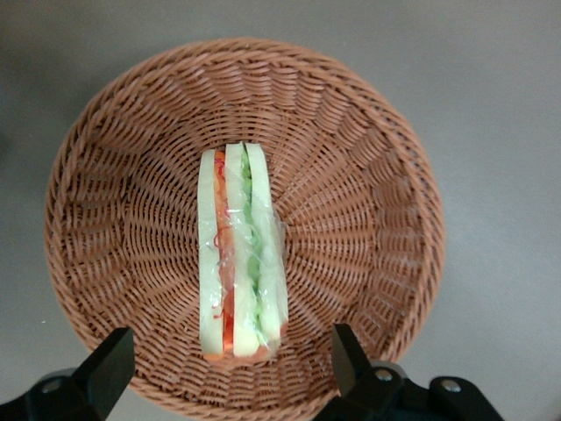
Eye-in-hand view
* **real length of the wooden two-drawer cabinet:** not found
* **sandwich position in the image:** (237,263)
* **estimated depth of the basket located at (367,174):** 276 mm
